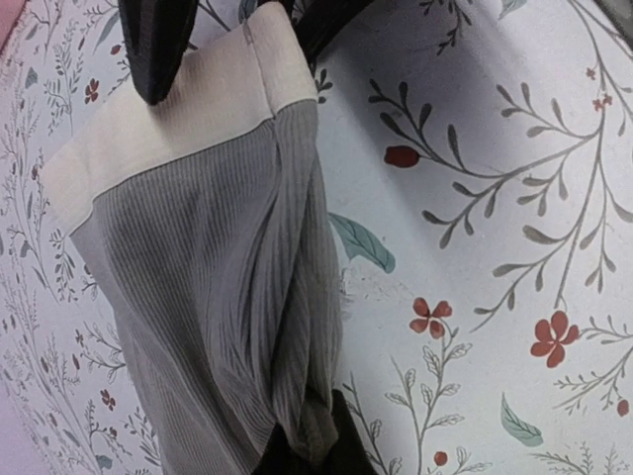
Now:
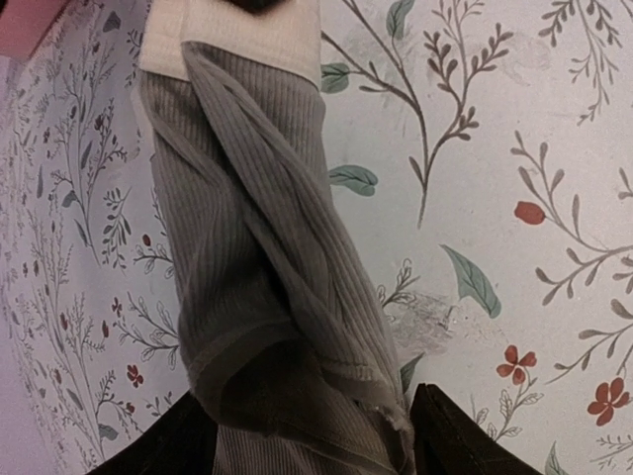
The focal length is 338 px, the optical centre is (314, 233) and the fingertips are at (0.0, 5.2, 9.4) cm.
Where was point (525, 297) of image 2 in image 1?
[418, 244]
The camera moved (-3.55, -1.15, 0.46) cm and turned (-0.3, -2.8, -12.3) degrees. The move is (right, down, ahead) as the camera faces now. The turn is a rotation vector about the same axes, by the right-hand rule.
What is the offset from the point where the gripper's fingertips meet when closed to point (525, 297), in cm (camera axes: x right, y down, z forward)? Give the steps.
Same point in image 1: (418, 244)
Lens distortion: too large to triangulate
Depth by eye: about 10.0 cm
Right of the camera: about 7.3 cm
Down from the camera: about 2.2 cm
Offset = (right, down, depth) - fingertips = (7.3, 2.2, 10.0) - (0.0, 5.2, 9.4) = (7.3, -3.0, 0.6) cm
Would closing now pinch that exact spot? no
